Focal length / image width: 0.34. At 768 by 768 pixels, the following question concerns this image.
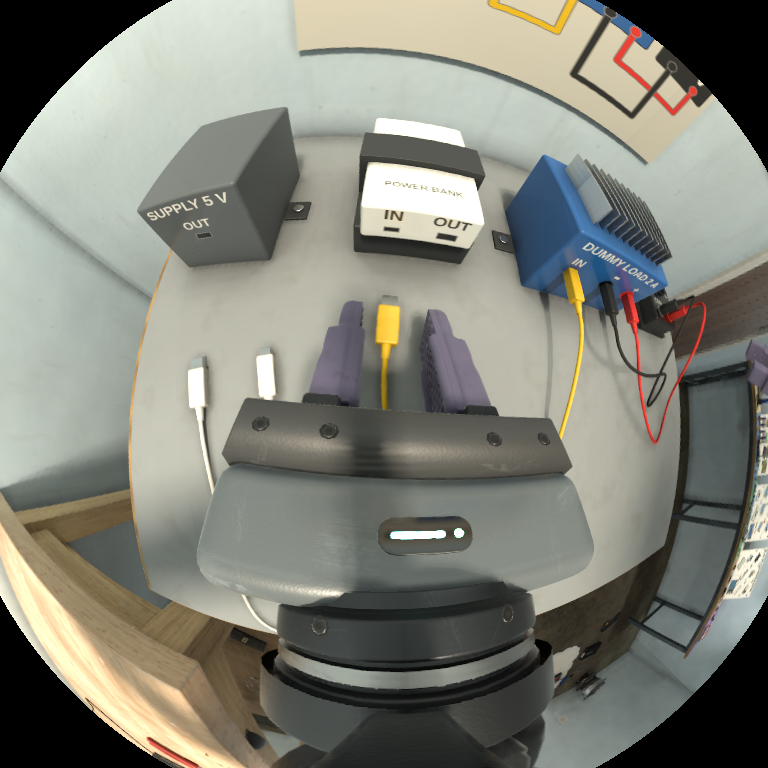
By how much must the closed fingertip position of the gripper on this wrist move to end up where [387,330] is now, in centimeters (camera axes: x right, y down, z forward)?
(-0.3, -0.4, 3.2)

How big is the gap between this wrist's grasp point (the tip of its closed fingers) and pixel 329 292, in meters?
0.07

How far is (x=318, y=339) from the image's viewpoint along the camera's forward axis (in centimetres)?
18.6

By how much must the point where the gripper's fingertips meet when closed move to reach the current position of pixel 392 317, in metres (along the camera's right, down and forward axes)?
(0.001, -0.014, 0.034)

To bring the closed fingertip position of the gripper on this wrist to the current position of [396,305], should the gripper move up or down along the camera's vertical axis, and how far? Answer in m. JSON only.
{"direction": "up", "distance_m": 0.024}

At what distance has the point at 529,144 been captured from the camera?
0.669 feet

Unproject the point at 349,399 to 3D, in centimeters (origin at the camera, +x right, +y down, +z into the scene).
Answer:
(-1.1, 0.5, 8.5)

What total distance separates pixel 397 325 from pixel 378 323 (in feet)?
0.04

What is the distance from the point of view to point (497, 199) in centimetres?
22.7

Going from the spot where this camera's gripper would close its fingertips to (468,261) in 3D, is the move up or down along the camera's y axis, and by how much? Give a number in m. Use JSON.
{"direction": "up", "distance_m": 0.074}

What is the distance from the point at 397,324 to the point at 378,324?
0.01m

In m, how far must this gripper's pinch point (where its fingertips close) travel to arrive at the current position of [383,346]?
0.03

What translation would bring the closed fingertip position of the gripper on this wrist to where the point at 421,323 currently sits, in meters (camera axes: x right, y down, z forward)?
(0.023, -0.012, 0.044)

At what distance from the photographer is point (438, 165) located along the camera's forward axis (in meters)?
0.14

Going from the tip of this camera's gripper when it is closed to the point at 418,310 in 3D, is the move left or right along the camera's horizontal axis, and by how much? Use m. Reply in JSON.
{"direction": "right", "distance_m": 0.021}

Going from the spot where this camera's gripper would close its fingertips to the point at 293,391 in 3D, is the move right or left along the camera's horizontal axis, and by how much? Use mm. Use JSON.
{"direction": "left", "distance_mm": 69}

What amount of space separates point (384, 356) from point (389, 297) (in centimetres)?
4.6

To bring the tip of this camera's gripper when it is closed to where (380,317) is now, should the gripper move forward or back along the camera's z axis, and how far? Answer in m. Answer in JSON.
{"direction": "forward", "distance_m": 0.033}

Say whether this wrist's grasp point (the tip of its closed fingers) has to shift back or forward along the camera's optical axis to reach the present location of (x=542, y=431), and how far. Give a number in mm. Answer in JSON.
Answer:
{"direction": "back", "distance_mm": 80}

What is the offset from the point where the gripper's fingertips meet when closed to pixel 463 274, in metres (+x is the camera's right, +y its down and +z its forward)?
(0.063, -0.060, 0.055)
